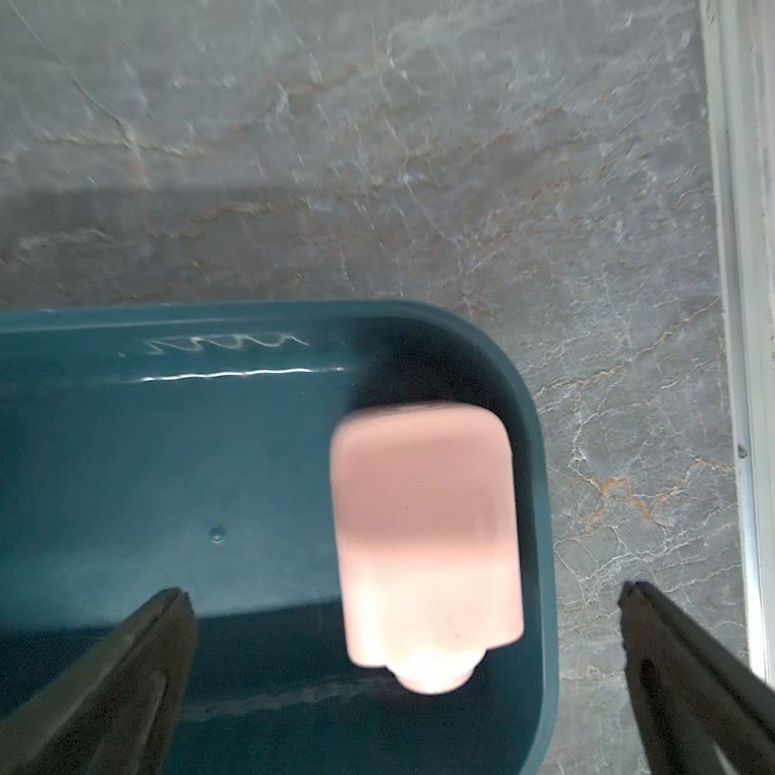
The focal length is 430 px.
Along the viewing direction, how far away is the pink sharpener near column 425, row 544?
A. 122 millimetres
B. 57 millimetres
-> A
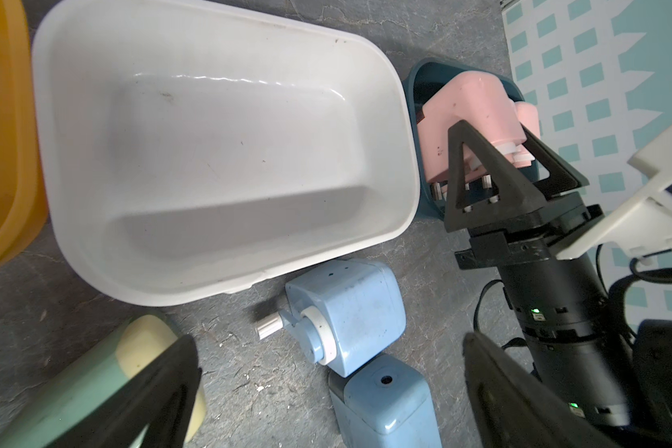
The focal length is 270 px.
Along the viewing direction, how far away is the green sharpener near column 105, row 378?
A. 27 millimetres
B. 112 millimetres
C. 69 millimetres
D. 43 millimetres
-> B
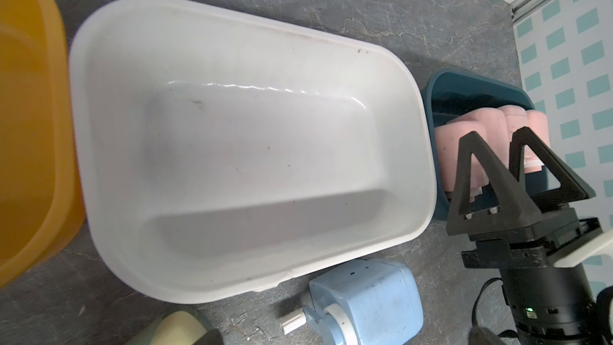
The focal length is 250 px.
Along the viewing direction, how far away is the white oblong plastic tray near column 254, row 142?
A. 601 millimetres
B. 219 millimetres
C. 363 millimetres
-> B
